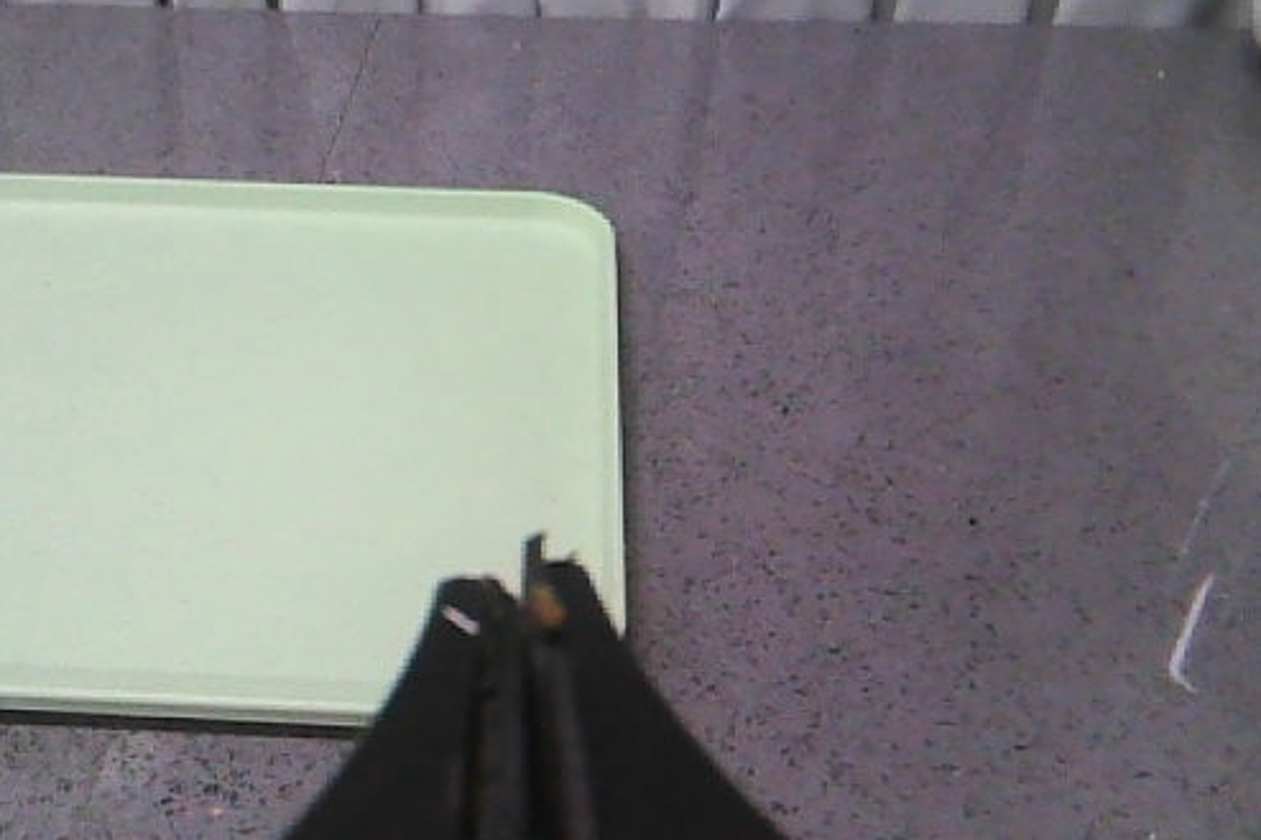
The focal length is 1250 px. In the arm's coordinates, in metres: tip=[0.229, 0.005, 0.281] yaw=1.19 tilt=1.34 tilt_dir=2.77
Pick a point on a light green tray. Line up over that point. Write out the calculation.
Light green tray: pixel (67, 407)
Spot straight below the gripper: below the picture
Offset right in the picture: about -0.153 m
Offset up in the picture: about 0.255 m
Picture right, in the arm's axes = (cos(yaw), sin(yaw)) = (cos(1.19), sin(1.19)) = (0.372, 0.928)
Picture up, in the arm's axes = (-sin(yaw), cos(yaw)) = (-0.928, 0.372)
Move = offset right * picture right + offset up * picture up = -0.153 * (0.372, 0.928) + 0.255 * (-0.928, 0.372) = (-0.294, -0.047) m
Goal = tip + move = (0.229, 0.005) + (-0.294, -0.047) = (-0.065, -0.042) m
Length of the move = sqrt((-0.294)^2 + (-0.047)^2) = 0.298 m
Lined up to begin with (within 0.02 m)? 0.298 >= 0.02, so no
